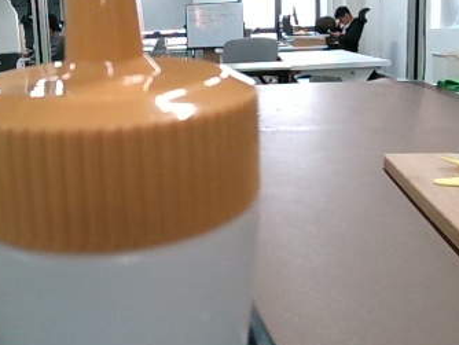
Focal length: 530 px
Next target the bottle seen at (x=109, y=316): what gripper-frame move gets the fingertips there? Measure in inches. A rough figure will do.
left: 0, up: 1, back: 3

